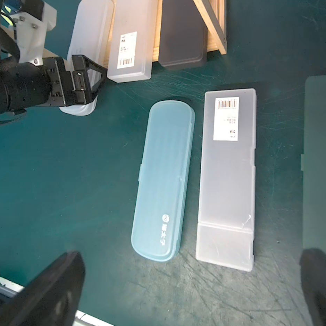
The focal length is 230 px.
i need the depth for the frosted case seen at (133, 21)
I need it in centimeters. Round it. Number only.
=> 37
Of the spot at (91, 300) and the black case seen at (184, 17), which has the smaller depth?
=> black case seen at (184, 17)
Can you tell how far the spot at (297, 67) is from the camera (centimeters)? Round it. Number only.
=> 29
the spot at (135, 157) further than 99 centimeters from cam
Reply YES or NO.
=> NO
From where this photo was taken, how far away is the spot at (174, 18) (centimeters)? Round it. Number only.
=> 34
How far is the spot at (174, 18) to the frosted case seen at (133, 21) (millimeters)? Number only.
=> 74
